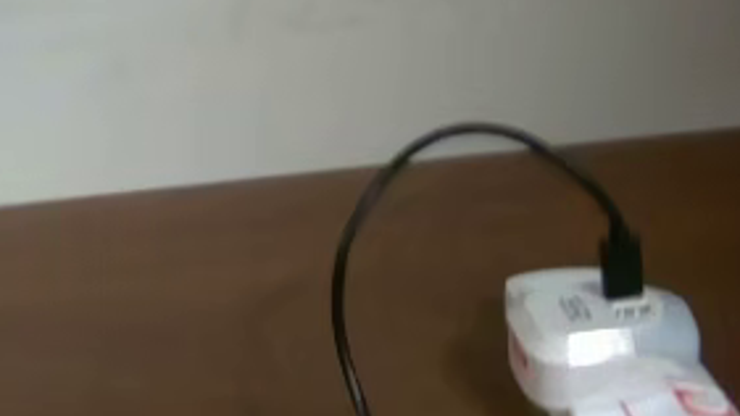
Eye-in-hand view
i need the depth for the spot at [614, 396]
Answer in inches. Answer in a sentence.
In this image, the depth of the spot at [614, 396] is roughly 14.8 in.

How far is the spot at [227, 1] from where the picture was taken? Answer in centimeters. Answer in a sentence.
The estimated depth of the spot at [227, 1] from the camera is 58.4 cm.

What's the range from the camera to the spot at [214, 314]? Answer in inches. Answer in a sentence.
The spot at [214, 314] lies at roughly 19.2 in from the camera.

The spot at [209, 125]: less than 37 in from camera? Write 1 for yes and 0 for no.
1

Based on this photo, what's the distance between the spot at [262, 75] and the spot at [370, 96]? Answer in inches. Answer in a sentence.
A string stretched from the spot at [262, 75] to the spot at [370, 96] would measure 3.1 in.

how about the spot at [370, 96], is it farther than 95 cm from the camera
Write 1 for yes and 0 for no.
0

